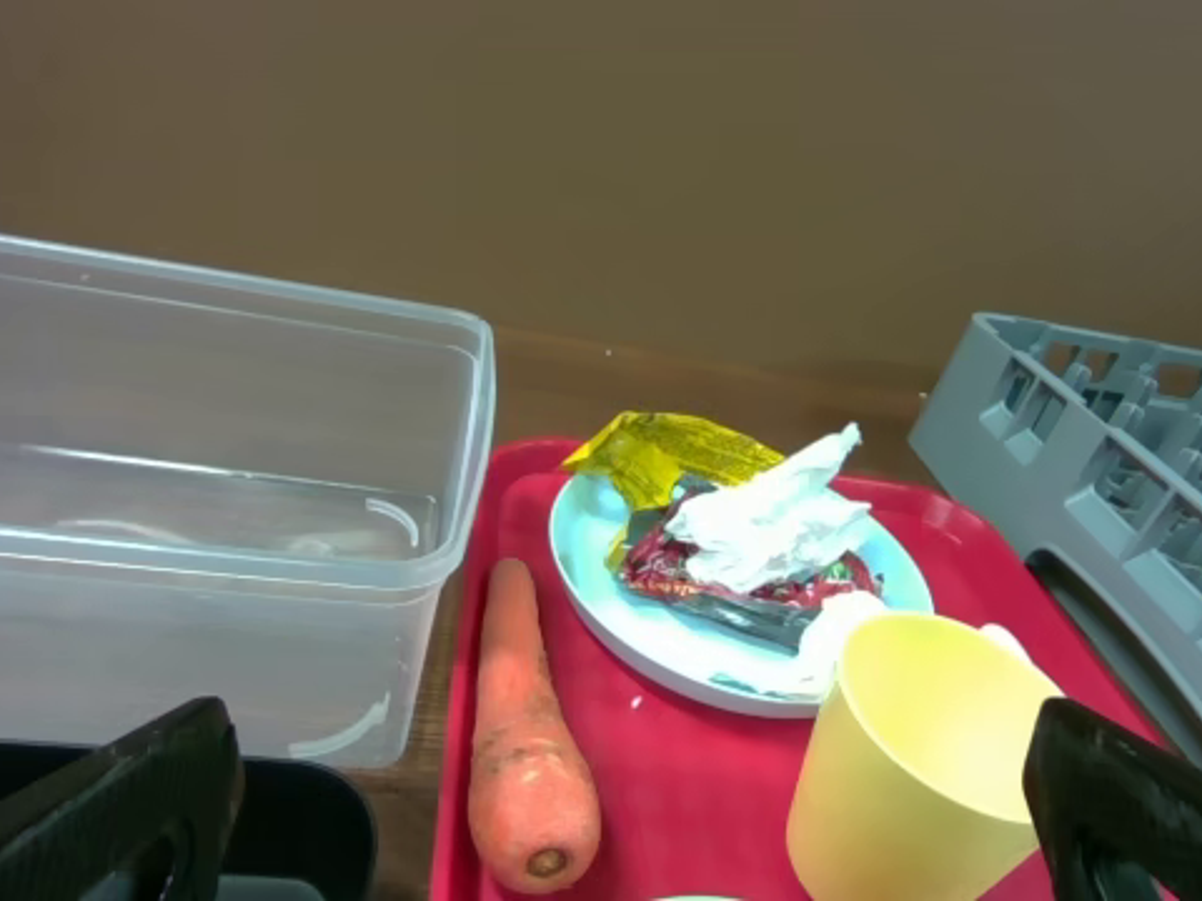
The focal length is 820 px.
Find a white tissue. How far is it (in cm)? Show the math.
Position in the image: (770, 526)
Endpoints: (760, 475), (806, 575)
Apparent size = √((806 - 760)² + (575 - 475)²) = 110 px
True size ≈ 4.9 cm
Depth = focal length × true size / apparent size = 820 × 4.9 / 110 = 36.5 cm
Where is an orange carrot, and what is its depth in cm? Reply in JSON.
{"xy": [534, 802], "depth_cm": 23.3}
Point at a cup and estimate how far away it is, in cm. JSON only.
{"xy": [907, 814], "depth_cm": 21.6}
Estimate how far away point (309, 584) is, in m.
0.210
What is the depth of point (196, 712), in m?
0.088
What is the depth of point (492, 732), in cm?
25.8
